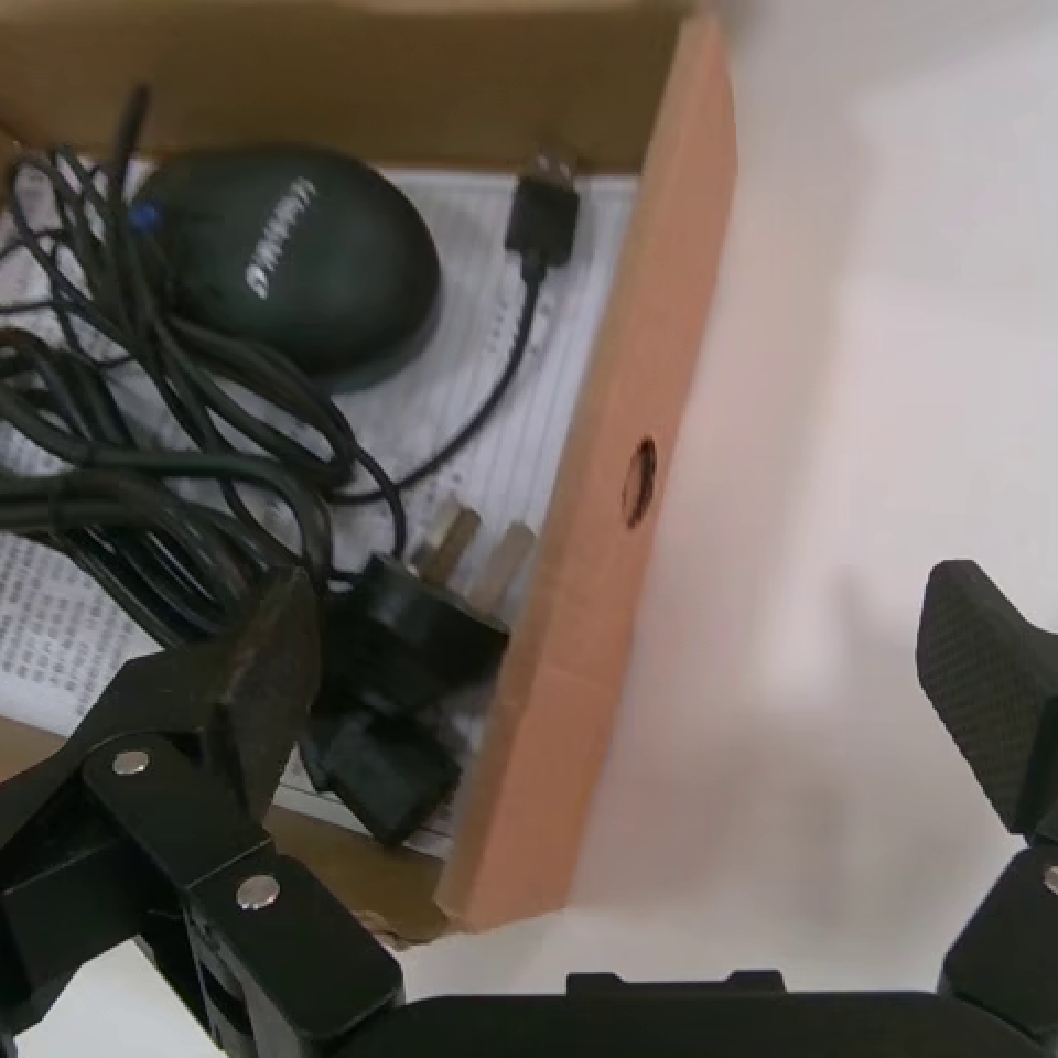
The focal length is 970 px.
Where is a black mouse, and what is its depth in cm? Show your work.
Location: (289, 232)
Edge pixels: (246, 339), (336, 152)
Apparent size = √((336 - 246)² + (339 - 152)²) = 208 px
Actual size ≈ 5.1 cm
Distance = focal length × actual size / apparent size = 970 × 5.1 / 208 = 23.8 cm
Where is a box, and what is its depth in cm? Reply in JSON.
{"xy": [439, 82], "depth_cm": 22.9}
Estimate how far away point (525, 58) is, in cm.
21.4
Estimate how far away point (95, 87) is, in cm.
26.7
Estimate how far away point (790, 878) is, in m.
0.200
